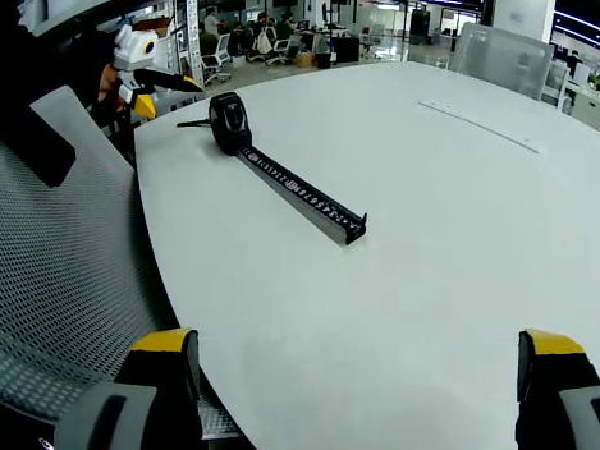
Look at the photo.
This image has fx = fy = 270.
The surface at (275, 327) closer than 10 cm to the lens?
nope
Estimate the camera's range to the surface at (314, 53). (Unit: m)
It's about 4.027 m away.
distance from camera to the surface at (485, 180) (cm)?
About 29.8 cm.
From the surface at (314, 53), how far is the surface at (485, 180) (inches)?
About 186.1 in, straight-line.
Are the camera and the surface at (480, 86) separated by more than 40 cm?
yep
